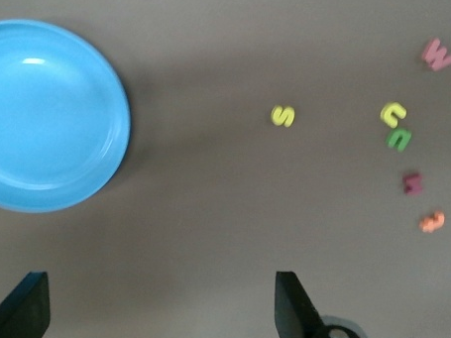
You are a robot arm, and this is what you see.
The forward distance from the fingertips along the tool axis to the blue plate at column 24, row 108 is 23.9 centimetres.
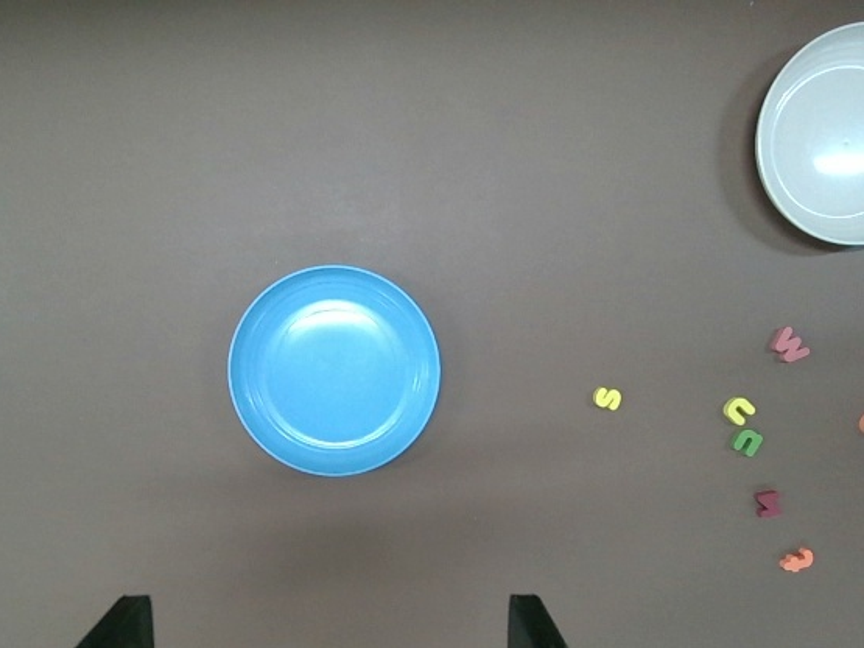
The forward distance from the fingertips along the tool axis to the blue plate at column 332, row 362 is 42.4 centimetres.
